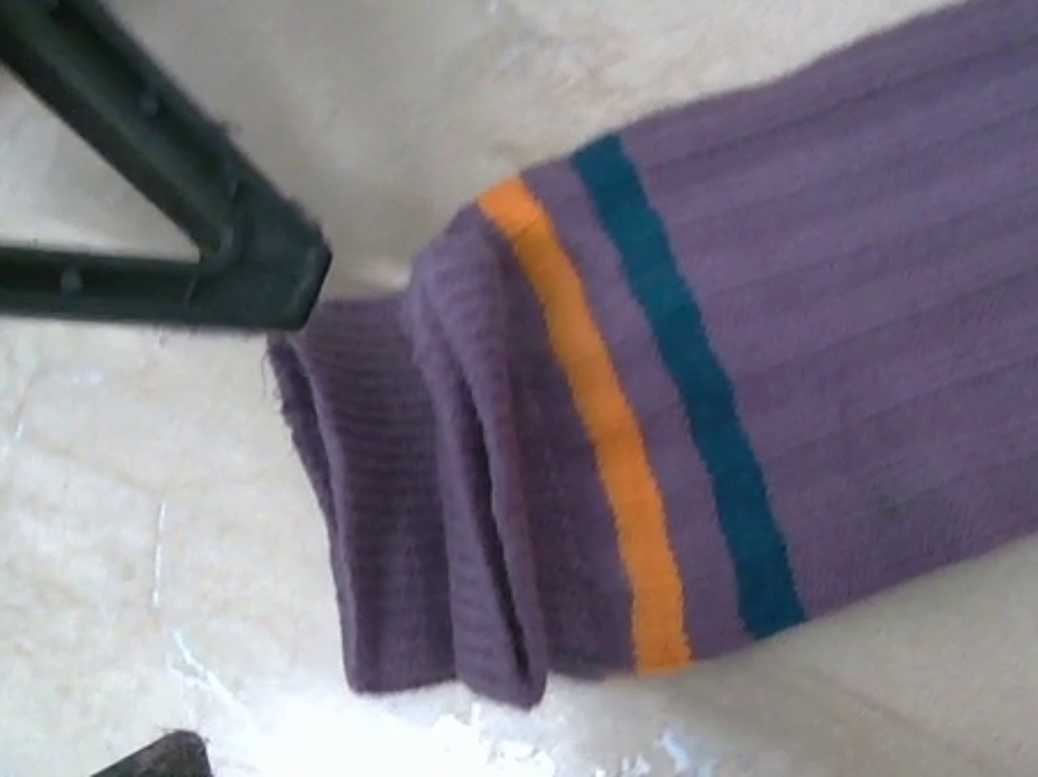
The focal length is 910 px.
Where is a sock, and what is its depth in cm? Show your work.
Pixel: (861, 320)
Opposite edges: (735, 91), (926, 570)
Size in the image = √((926 - 735)² + (570 - 91)²) = 516 px
True size ≈ 9.4 cm
Distance from the camera = focal length · true size / size in the image = 910 · 9.4 / 516 = 16.6 cm
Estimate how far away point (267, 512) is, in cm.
18.3
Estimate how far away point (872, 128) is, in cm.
16.2
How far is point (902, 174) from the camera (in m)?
0.16
